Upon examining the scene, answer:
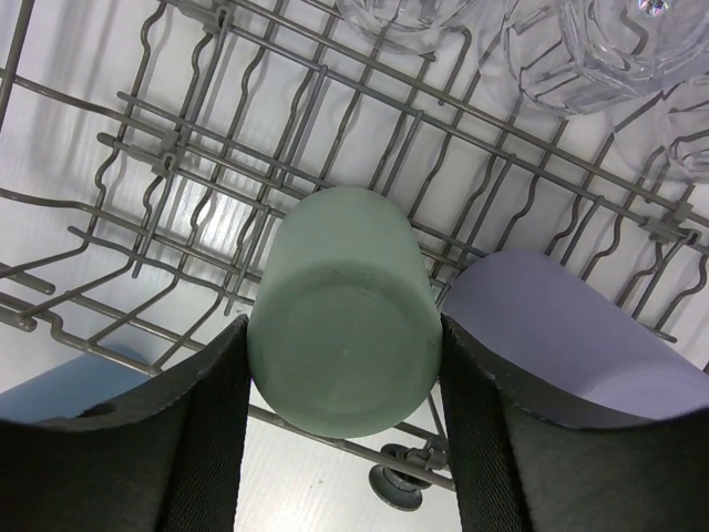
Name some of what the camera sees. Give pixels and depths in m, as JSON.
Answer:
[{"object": "lilac cup", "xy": [554, 321], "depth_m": 0.171}, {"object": "rack", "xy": [167, 166], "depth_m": 0.248}, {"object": "green cup", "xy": [345, 300], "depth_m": 0.124}]

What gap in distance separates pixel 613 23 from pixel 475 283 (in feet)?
0.430

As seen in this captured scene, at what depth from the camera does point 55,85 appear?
24.6 centimetres

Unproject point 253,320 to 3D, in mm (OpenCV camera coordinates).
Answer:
(-30, 16, 130)

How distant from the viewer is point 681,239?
259mm

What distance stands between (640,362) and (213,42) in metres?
0.252

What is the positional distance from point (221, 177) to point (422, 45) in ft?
0.449

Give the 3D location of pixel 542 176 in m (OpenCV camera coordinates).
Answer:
(0.112, -0.053, 0.254)

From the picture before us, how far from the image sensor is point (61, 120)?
0.821ft

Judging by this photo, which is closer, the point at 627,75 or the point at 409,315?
the point at 409,315

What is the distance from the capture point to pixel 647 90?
0.165 meters

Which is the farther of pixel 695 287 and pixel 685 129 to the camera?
pixel 695 287

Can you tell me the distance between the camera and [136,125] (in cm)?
24.5

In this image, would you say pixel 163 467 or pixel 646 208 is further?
pixel 646 208

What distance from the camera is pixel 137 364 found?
0.189 m

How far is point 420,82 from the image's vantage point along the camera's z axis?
24.3 cm

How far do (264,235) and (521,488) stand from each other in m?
0.213

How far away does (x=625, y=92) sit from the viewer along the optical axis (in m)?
0.168
